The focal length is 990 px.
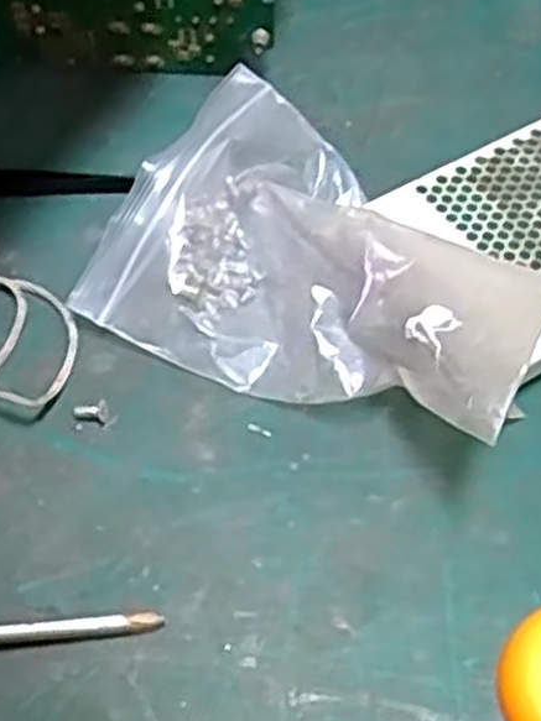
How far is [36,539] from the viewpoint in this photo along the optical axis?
0.961 feet

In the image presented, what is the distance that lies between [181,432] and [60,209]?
11.2 cm

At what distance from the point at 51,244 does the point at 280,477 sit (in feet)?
0.423

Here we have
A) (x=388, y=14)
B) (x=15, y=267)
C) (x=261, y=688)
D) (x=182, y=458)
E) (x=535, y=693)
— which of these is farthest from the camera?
(x=388, y=14)

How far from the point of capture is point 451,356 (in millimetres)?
279

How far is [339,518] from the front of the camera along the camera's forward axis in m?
0.298

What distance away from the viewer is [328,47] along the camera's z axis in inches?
16.76

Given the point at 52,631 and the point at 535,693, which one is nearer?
the point at 535,693

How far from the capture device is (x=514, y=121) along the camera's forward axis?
1.250 feet

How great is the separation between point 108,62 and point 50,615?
23.9 cm

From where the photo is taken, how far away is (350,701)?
26.7cm

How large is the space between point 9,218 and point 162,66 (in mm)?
98

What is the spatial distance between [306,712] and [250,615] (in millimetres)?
31

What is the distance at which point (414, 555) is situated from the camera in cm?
29.3

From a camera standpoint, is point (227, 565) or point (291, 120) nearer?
point (227, 565)

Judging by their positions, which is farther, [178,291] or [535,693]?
[178,291]

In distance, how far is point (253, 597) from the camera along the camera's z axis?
28.3 cm

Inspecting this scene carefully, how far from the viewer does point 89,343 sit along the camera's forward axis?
335 mm

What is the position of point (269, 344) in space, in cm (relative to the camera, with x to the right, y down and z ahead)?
(-0.1, -0.5, 33.0)

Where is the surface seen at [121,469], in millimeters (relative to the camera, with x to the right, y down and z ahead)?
(-47, 34, 308)

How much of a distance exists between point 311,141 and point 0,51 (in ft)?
0.470

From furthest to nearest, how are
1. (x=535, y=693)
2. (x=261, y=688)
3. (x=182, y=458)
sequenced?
1. (x=182, y=458)
2. (x=261, y=688)
3. (x=535, y=693)

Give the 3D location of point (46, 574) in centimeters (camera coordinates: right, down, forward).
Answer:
(-6.6, 6.3, 28.5)
